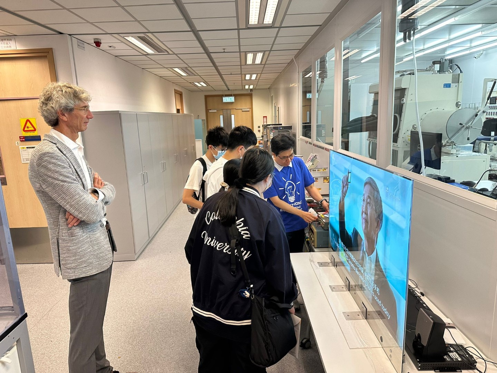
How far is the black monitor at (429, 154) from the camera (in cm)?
197.6
